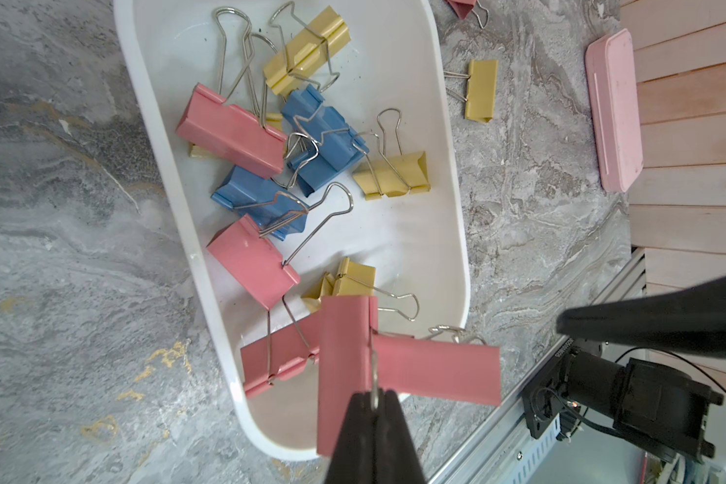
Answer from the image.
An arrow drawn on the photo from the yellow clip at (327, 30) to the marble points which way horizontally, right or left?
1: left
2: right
1
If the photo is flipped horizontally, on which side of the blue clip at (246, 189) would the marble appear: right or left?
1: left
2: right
2
